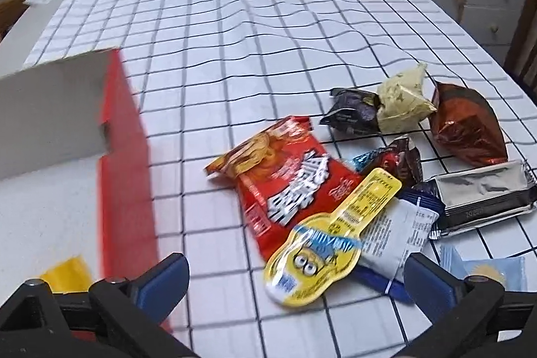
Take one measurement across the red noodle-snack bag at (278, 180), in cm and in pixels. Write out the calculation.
Actual span ≈ 7.8 cm
Edges: (242, 208), (323, 147)
Span in pixels = √((323 − 242)² + (208 − 147)²) = 101 px
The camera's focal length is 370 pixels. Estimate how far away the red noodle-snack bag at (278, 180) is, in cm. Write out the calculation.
Depth = focal length × actual span / span in pixels = 370 × 7.8 / 101 = 28.6 cm
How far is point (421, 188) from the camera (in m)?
0.279
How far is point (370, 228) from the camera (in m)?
0.262
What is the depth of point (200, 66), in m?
0.419
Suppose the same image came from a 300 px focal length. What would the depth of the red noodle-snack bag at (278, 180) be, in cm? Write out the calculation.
Depth = focal length × actual span / span in pixels = 300 × 7.8 / 101 = 23.2 cm
